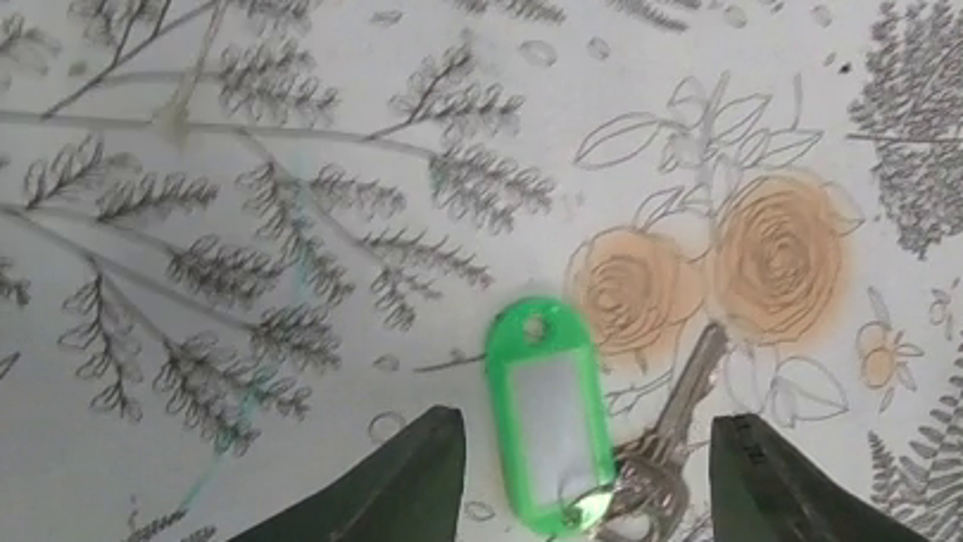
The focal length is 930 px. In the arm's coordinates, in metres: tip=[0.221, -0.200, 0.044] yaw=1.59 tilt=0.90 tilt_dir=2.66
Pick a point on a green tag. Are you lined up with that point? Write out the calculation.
Green tag: pixel (543, 364)
Spot straight below the gripper: (496, 396)
Error right in the picture ≈ 0.010 m
Error up in the picture ≈ 0.006 m
Picture right, in the arm's axes = (cos(yaw), sin(yaw)) = (cos(1.59), sin(1.59)) = (-0.019, 1.000)
Picture up, in the arm's axes = (-sin(yaw), cos(yaw)) = (-1.000, -0.019)
Move = error right × picture right + error up × picture up = 0.010 × (-0.019, 1.000) + 0.006 × (-1.000, -0.019) = (-0.006, 0.010) m
Target = tip + move = (0.221, -0.200) + (-0.006, 0.010) = (0.215, -0.190) m
Length of the move = √((-0.006)² + 0.010²) = 0.012 m
Lined up (within 0.02 m)? 0.012 < 0.02, so yes
